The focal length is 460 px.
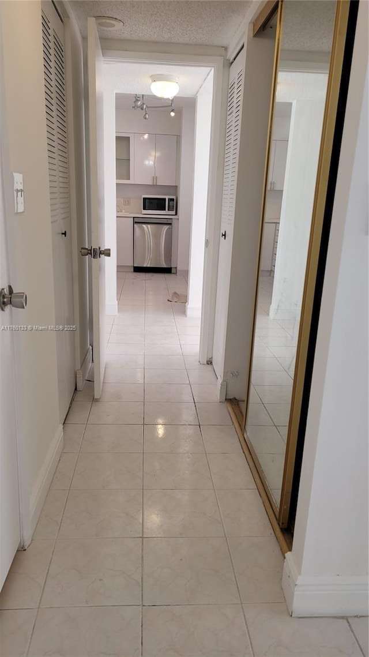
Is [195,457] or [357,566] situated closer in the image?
[357,566]

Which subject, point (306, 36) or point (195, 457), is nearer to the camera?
point (306, 36)

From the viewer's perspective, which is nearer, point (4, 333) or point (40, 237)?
point (4, 333)

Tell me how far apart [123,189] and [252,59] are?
527cm

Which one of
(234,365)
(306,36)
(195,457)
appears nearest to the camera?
(306,36)

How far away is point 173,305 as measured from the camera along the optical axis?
514 centimetres

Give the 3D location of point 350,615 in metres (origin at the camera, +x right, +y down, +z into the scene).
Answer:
(0.52, 0.89, 1.42)

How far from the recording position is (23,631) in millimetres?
1312

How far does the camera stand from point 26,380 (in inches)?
63.0

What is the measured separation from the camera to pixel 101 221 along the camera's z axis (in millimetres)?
2811

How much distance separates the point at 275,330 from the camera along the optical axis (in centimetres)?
192

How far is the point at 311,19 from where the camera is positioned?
5.16 feet

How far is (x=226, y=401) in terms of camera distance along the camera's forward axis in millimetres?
2855

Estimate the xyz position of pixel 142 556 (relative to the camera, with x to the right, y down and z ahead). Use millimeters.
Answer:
(-149, 802, 1610)

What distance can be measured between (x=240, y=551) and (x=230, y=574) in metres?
0.12

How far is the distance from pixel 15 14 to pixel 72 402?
6.37 feet

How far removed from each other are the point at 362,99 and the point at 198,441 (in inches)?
69.9

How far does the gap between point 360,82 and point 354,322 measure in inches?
22.4

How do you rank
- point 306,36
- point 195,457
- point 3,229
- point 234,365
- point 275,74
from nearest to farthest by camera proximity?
point 3,229, point 306,36, point 275,74, point 195,457, point 234,365

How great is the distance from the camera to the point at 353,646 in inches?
52.2

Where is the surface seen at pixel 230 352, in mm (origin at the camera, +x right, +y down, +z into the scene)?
(279, 148, 2787)

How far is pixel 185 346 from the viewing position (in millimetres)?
3820

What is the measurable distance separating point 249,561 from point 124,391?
1.50 m
